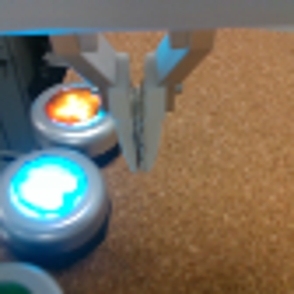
Width of the blue light located at (x=47, y=187) greater than 2 cm? Answer yes or no. -> yes
Report the depth value at the blue light located at (x=47, y=187). Give it in cm. -> 21.6
